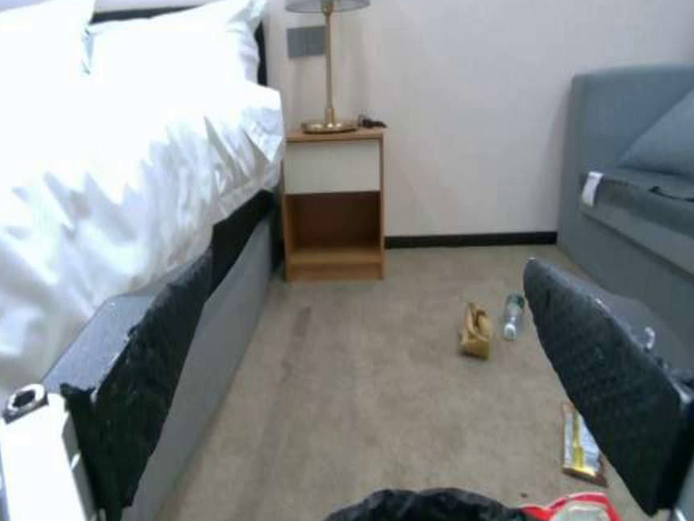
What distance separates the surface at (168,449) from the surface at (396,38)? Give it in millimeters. My estimate is 1502 mm.
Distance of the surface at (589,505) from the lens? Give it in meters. It's 0.622 m away.
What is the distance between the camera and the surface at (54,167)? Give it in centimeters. That's 43.2 cm.
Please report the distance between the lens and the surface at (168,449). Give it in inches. It's about 29.5 in away.
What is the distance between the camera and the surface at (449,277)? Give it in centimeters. Around 159.8 cm.
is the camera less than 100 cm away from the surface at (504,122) no
